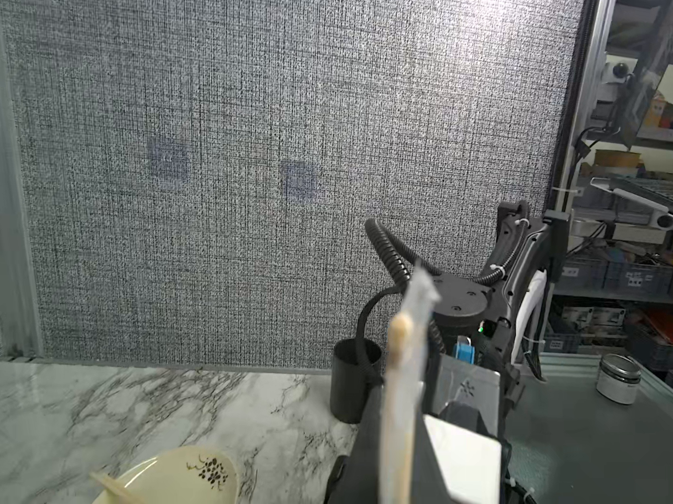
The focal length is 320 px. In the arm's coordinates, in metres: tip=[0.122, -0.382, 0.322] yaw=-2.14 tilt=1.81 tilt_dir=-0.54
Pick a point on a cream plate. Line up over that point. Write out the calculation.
Cream plate: at (190, 475)
Spot straight below the gripper: below the picture
Error right in the picture ≈ -0.194 m
Error up in the picture ≈ 0.223 m
Picture right, in the arm's axes = (cos(yaw), sin(yaw)) = (cos(-2.14), sin(-2.14)) = (-0.539, -0.842)
Picture up, in the arm's axes = (-sin(yaw), cos(yaw)) = (0.842, -0.539)
Move = error right × picture right + error up × picture up = -0.194 × (-0.539, -0.842) + 0.223 × (0.842, -0.539) = (0.292, 0.043) m
Target = tip + move = (0.122, -0.382) + (0.292, 0.043) = (0.414, -0.339) m
Length of the move = √(0.292² + 0.043²) = 0.295 m
Lined up to begin with (within 0.02 m)? 0.295 ≥ 0.02, so no
